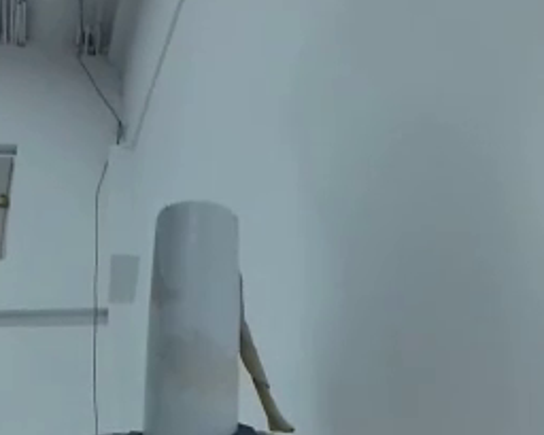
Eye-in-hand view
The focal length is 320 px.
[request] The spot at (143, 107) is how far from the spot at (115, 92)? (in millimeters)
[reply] Close to 640 millimeters.
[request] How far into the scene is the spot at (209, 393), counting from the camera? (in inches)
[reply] Maybe 3.8 inches.
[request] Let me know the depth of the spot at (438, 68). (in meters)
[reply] 0.270 meters from the camera.
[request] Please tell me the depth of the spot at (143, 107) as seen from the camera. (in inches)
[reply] Somewhere near 45.1 inches.
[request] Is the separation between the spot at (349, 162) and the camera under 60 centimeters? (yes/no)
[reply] yes
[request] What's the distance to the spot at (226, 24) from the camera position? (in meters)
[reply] Approximately 0.628 meters.
